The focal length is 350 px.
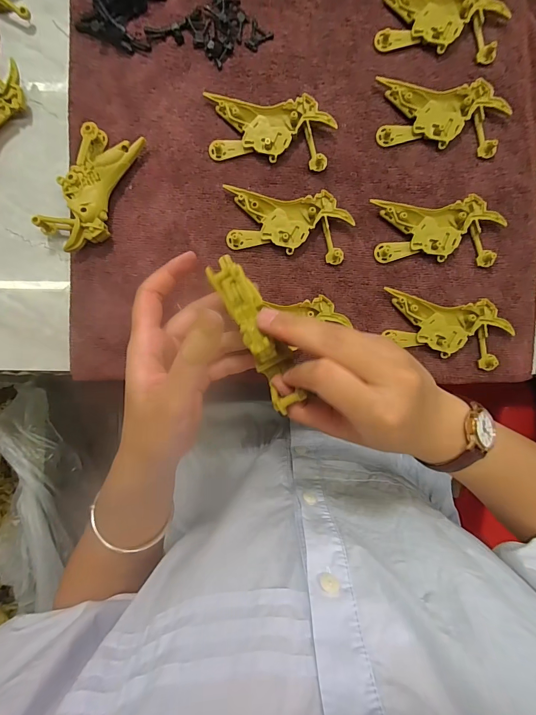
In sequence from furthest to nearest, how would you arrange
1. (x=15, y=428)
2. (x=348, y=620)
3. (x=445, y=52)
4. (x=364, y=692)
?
(x=15, y=428) → (x=445, y=52) → (x=348, y=620) → (x=364, y=692)

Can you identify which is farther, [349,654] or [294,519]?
[294,519]

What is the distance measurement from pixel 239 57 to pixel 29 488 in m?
0.483

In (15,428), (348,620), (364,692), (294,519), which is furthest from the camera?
(15,428)

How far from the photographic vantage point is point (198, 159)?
0.942 feet

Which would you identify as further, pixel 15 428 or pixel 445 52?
pixel 15 428

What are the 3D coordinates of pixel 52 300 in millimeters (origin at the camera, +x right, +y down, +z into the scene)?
(-186, -49, 299)

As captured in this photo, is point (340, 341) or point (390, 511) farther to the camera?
point (390, 511)

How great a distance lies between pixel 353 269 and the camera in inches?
11.48

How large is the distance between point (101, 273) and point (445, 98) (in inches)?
12.30

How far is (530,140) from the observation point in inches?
11.21

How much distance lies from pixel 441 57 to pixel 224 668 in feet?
1.440

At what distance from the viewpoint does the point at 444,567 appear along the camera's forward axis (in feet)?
0.678

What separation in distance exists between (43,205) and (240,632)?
34.6cm

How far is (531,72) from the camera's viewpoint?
28.1 cm

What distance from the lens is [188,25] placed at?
280 millimetres

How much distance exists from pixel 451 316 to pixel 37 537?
1.617 feet

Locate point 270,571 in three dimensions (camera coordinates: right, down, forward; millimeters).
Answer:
(1, 129, 210)

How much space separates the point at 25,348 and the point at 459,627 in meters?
0.361

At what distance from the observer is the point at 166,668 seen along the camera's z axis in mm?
166

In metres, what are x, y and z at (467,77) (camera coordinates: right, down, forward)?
(0.164, -0.230, 0.284)

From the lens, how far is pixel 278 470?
0.323 metres

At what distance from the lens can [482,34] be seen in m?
0.277
